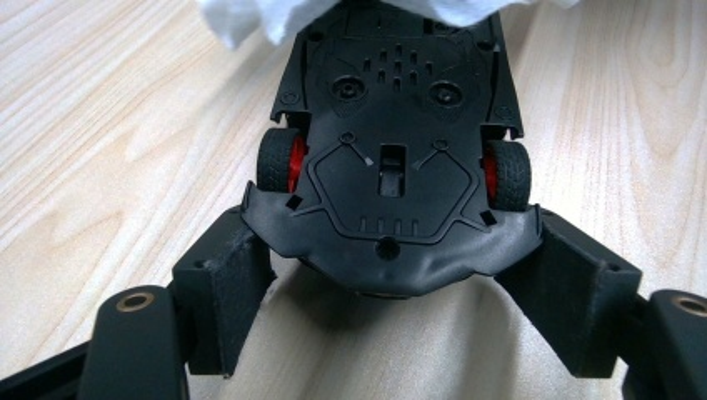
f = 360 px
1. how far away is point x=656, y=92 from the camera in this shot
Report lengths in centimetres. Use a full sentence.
The depth of point x=656, y=92 is 14.4 centimetres.
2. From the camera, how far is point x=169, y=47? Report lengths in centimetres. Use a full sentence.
The z-distance from the camera to point x=169, y=47 is 16.8 centimetres.
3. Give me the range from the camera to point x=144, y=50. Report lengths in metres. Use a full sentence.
The depth of point x=144, y=50 is 0.167 metres.
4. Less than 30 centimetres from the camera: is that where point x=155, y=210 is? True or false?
True
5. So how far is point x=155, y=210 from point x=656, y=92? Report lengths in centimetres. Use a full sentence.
distance from point x=155, y=210 to point x=656, y=92 is roughly 19.7 centimetres
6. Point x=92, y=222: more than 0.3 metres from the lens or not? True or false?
False
